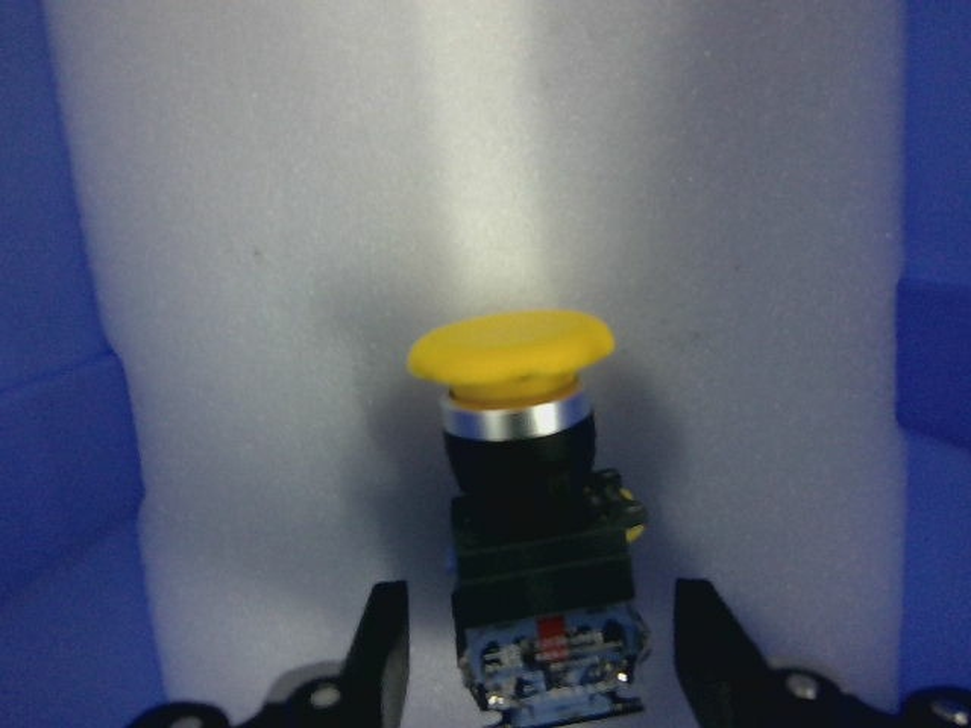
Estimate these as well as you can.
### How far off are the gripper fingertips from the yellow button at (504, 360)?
Around 6.3 cm, I'd say.

